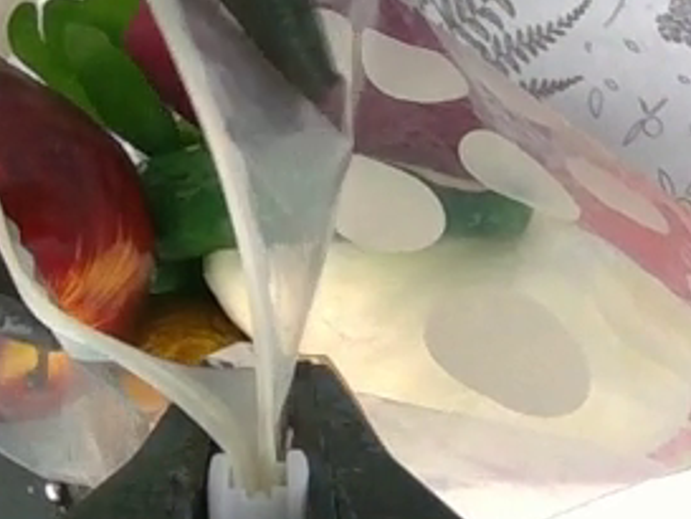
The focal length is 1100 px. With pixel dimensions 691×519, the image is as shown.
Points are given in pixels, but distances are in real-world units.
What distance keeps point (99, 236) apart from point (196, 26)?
0.261ft

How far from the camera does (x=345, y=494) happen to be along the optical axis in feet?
0.309

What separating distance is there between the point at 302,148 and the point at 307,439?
6.3 cm

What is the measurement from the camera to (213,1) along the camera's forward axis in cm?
16.4

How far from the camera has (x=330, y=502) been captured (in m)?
0.093

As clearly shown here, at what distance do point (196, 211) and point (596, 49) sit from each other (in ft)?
0.676

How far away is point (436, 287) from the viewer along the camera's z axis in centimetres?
20.7

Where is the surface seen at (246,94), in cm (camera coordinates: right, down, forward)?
(-1.5, -2.4, 15.8)

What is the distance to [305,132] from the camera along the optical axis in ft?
0.551

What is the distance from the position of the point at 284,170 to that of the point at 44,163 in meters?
0.084

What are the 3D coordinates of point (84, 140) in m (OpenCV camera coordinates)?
(-0.056, -0.025, 0.229)

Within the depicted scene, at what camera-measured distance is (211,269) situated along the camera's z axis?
0.239m

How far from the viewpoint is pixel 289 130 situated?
6.45 inches

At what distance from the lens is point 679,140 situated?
387 millimetres

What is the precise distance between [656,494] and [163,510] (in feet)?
1.026

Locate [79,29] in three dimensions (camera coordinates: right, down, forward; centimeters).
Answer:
(-6.0, -5.2, 24.1)

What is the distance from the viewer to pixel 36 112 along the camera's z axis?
223 mm
